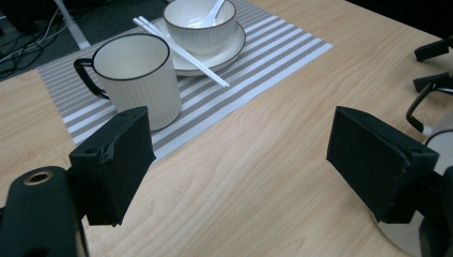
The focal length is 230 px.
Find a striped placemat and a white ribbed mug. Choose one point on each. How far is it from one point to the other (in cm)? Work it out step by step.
Striped placemat: at (278, 48), depth ≈ 42.2 cm
White ribbed mug: at (140, 80), depth ≈ 24.2 cm
Difference across the image ≈ 20.8 cm
Depth difference = 42.2 - 24.2 = 18.0 cm
Total distance = √(difference across the image² + depth difference²) = √(20.8² + 18.0²) = 27.5 cm
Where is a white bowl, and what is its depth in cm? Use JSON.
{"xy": [198, 18], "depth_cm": 40.3}
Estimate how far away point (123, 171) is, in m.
0.076
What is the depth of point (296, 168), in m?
0.280
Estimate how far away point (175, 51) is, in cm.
36.3
